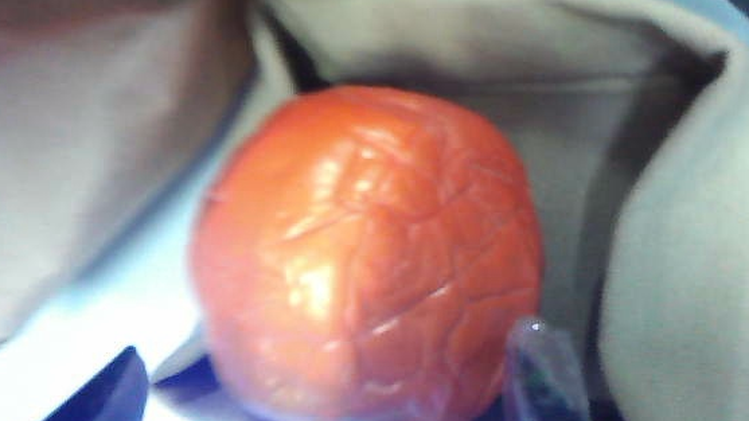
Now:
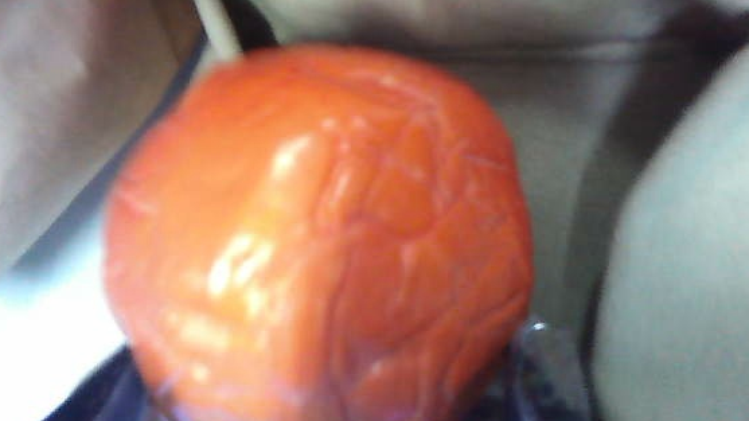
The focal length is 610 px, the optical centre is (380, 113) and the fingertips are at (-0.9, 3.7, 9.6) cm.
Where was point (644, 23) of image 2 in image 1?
[638, 62]
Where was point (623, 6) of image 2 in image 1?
[619, 49]
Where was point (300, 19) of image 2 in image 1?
[344, 59]
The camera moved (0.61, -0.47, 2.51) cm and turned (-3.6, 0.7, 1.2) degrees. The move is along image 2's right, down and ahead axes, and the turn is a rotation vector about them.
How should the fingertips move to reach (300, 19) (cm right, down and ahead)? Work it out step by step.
In image 1: (344, 59)
Lens distortion: small
Corrected for the turn = (344, 59) rotated by (3.6, -0.7, -1.2) degrees = (335, 21)
Parallax in x = 335 − 300 = 35 px
Pixels from centre = 335 − 380 = -45 px
Depth = (focal length × move right − pixels from centre × move ahead) / parallax = (610 × 0.61 − (-45) × 2.51) / 35 = (372.1 − (-112.95)) / 35 = 485.05 / 35 = 13.9 cm
Right of the camera = (x − centre x) × depth / focal length = (300 − 380) × 13.9 / 610 = -1.8 cm
Down from the camera = (y − centre y) × depth / focal length = (19 − 113) × 13.9 / 610 = -2.1 cm
Offset = (right, down, depth) − fingertips = (-1.8, -2.1, 13.9) − (-0.9, 3.7, 9.6) = (-0.9, -5.8, 4.3) cm
If I closed now, would that point be between the fingertips? no
